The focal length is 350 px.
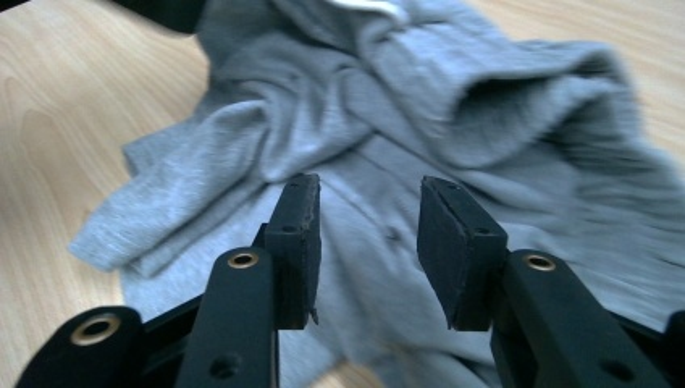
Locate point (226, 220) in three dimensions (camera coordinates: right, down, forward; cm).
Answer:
(-5.8, 1.4, 17.7)

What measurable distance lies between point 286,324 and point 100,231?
5.24 inches

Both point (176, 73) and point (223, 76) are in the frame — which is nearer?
point (223, 76)

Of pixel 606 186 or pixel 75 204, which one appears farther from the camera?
pixel 75 204

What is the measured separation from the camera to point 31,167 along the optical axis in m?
0.22

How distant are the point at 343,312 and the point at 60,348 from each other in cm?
9.9

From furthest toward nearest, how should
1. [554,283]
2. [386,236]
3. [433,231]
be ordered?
[386,236]
[433,231]
[554,283]

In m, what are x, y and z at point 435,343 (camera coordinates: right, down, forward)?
(0.033, 0.053, 0.123)

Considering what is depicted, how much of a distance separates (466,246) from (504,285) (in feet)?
0.03

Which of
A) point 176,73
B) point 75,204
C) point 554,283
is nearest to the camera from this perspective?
point 554,283

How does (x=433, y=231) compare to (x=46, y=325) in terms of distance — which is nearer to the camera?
(x=433, y=231)

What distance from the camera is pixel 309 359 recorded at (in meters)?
0.13

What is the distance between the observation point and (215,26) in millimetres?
196

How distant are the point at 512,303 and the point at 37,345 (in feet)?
0.65

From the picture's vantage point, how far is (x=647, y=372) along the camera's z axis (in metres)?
0.05

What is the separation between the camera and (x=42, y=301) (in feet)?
0.56

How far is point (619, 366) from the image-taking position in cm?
4.7

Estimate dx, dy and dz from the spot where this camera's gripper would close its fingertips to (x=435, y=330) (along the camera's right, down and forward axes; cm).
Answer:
(2.5, 4.3, 1.4)

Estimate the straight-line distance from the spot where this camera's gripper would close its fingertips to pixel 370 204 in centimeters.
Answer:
5.6

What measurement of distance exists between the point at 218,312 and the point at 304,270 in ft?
0.07

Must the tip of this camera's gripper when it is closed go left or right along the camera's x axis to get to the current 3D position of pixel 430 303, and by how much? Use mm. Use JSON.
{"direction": "right", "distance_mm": 25}

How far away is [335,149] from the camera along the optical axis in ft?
0.60

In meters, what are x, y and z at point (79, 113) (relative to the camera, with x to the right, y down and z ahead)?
(-0.185, -0.056, 0.246)

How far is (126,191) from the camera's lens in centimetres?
17.3

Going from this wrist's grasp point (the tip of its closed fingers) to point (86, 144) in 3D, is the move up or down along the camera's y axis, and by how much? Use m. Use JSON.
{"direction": "up", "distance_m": 0.039}

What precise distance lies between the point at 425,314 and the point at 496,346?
0.217ft

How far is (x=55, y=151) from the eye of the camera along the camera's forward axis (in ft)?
0.74
